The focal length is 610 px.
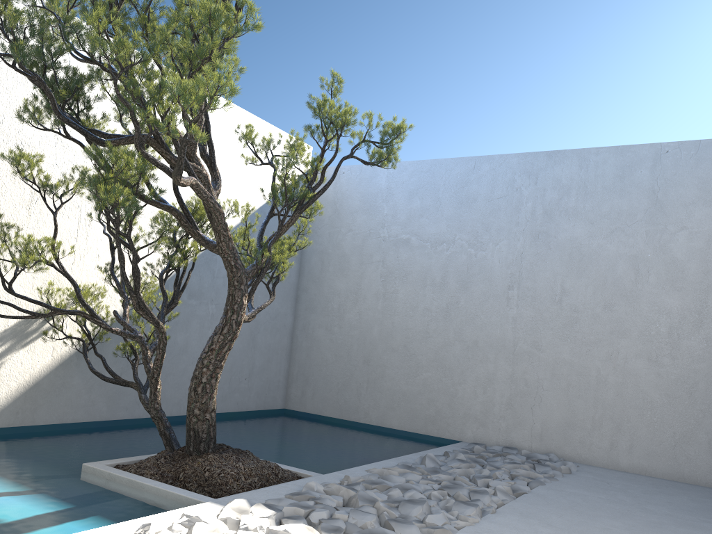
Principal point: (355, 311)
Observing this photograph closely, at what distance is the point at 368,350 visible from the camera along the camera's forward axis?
6427 mm

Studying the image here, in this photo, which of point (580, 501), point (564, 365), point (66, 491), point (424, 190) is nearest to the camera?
point (66, 491)

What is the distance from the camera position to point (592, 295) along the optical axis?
5319 millimetres

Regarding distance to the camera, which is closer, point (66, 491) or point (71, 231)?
point (66, 491)

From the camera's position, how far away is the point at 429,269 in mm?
6153

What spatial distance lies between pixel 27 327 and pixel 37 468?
130 cm

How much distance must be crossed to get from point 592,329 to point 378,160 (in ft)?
8.28

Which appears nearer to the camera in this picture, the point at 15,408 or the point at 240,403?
the point at 15,408

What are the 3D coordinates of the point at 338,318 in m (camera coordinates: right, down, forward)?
(-0.19, 0.07, 6.66)

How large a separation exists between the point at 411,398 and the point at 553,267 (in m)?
1.85

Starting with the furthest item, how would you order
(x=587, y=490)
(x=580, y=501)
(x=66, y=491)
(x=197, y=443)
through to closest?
(x=587, y=490) > (x=580, y=501) > (x=197, y=443) > (x=66, y=491)

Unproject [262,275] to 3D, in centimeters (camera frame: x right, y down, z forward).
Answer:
(-57, -22, 374)

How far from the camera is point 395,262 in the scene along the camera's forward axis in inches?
250

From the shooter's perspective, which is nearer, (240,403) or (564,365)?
(564,365)

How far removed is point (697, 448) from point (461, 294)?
2.36 metres

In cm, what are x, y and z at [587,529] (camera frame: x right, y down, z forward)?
(120, 113, 318)

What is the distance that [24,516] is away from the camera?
104 inches

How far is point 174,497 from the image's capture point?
10.2 feet

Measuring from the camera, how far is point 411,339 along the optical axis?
6179 mm

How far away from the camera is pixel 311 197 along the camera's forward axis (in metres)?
3.82

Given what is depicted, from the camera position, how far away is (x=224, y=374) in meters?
6.08

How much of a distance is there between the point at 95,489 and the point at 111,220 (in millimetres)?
1384

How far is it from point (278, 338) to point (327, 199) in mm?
1645
